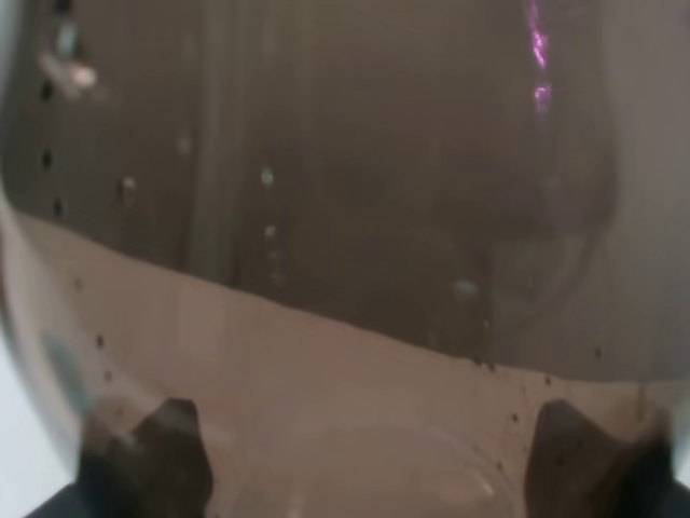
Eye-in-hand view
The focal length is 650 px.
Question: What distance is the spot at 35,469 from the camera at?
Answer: I'd estimate 0.258m.

